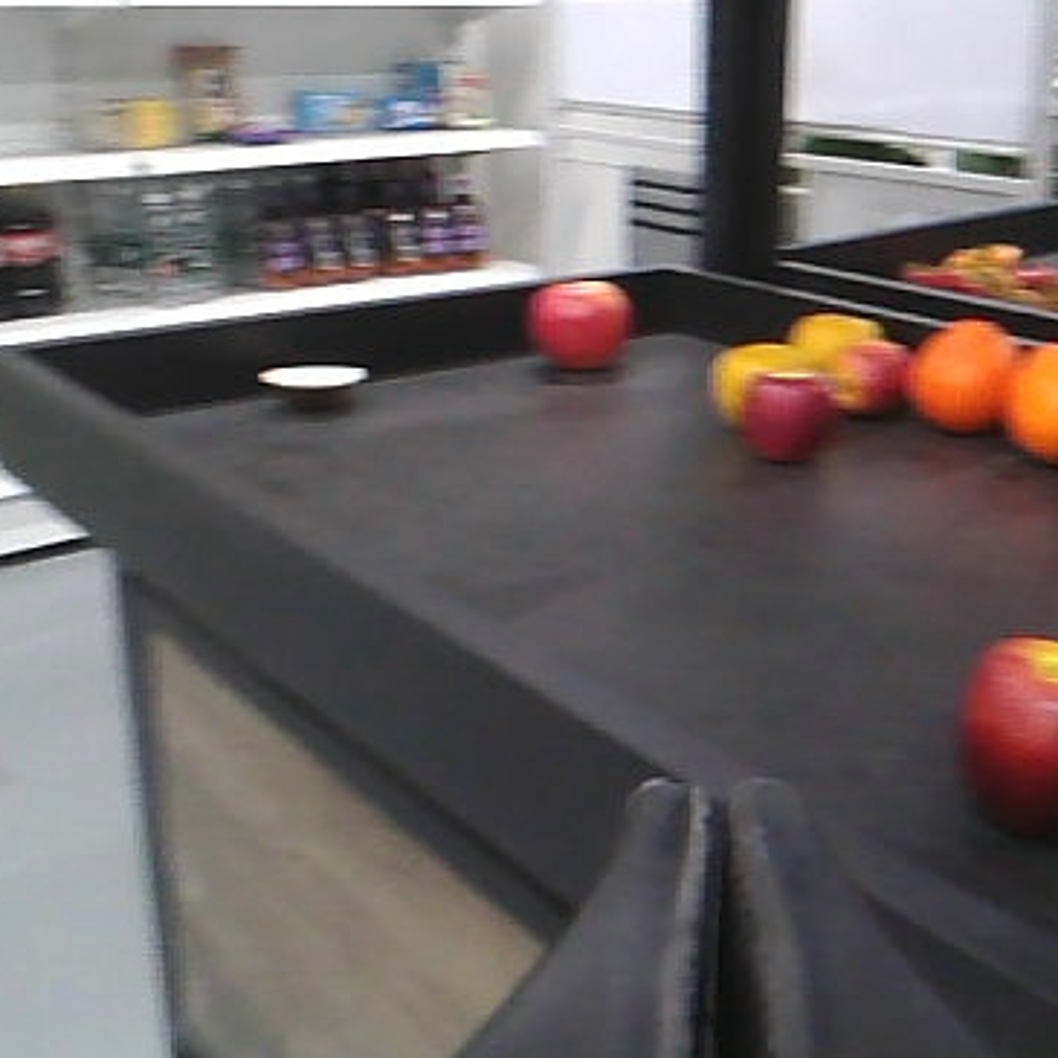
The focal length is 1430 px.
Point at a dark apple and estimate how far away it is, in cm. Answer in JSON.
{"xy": [578, 323], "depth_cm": 138.2}
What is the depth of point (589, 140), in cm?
287.7
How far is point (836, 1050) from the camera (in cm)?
7.8
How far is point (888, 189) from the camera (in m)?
2.279
